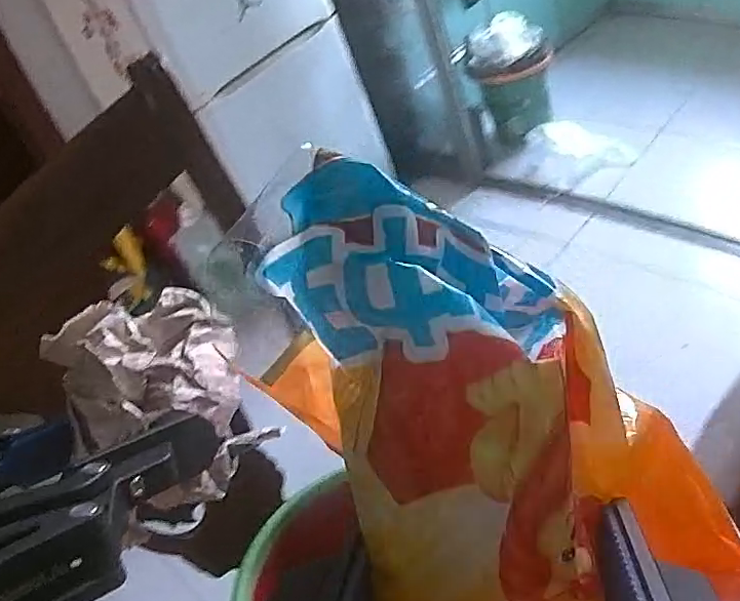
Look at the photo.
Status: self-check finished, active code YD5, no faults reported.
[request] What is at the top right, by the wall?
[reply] It is a green bin with a clear plastic bag in it.
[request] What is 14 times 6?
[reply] 14 times 6 is 84.
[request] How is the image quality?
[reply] The image is somewhat blurry and grainy, with a bright glare on the floor at the right.
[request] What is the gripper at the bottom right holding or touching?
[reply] A colorful plastic wrapper
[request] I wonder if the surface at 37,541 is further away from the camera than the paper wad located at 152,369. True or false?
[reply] false
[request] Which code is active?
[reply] YD5
